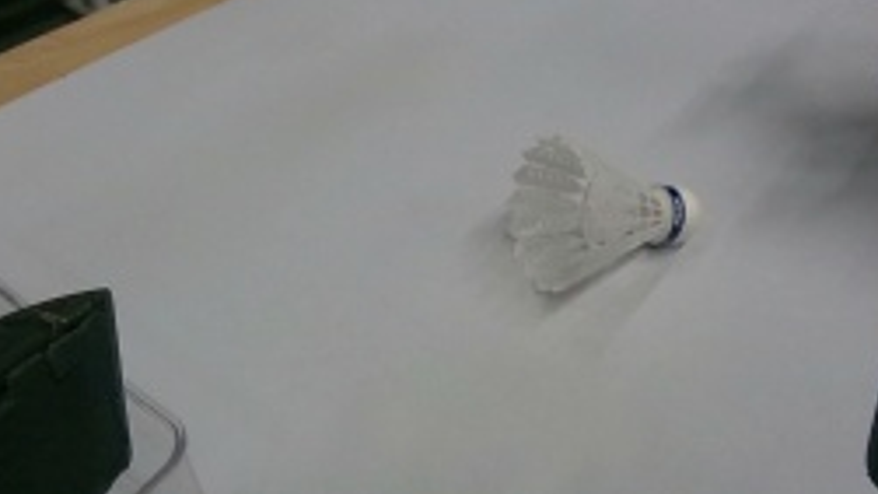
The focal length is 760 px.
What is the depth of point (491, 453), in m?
0.269
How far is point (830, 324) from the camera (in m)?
0.313
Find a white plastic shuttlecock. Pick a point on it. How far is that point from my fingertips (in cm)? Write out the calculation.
Where the fingertips would meet: pixel (491, 345), depth ≈ 11.4 cm
White plastic shuttlecock: pixel (589, 215), depth ≈ 29.8 cm
Ahead = object depth - fingertip depth = 29.8 - 11.4 = 18.4 cm
Right of the fingertips ≈ 5.4 cm
Down from the fingertips ≈ -3.9 cm
Straight-line distance = sqrt(ahead^2 + right^2 + down^2) = sqrt(18.4^2 + 5.4^2 + (-3.9)^2) = 19.6 cm
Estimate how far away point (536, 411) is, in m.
0.282
